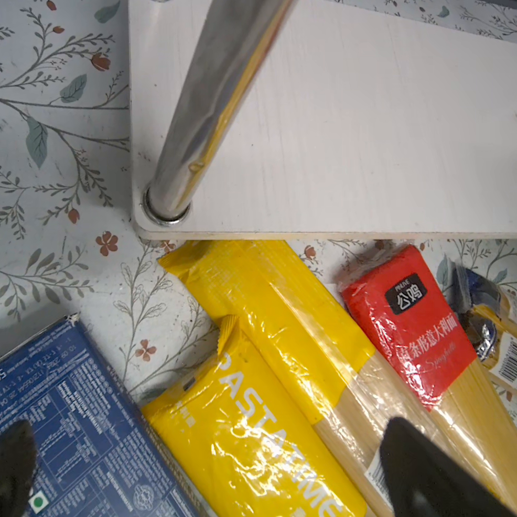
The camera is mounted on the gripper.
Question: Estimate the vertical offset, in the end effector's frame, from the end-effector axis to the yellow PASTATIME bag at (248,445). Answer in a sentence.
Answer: The up/down offset of the yellow PASTATIME bag at (248,445) from the tool axis, in the gripper's own frame, is 13.2 cm down.

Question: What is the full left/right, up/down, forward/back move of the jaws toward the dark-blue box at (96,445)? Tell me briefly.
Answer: About 6.3 cm left, 10.5 cm down and 7.1 cm forward.

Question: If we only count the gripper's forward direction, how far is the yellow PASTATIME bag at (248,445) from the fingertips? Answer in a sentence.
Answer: That'd be 8.9 cm.

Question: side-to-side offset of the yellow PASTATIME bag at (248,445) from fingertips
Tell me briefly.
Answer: Best guess: 2.9 cm right.

